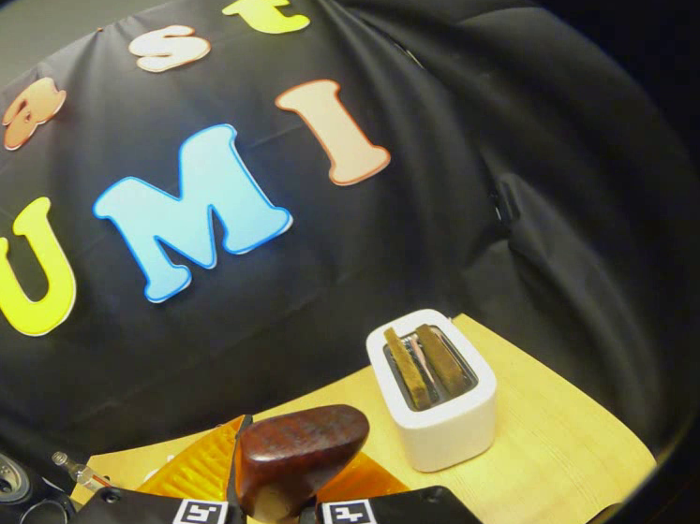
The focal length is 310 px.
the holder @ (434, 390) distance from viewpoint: 292 mm.
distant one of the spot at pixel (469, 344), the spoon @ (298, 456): The spot at pixel (469, 344).
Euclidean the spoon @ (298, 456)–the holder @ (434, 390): 285 mm.
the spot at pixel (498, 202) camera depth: 733 mm.
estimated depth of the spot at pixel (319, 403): 531 mm.
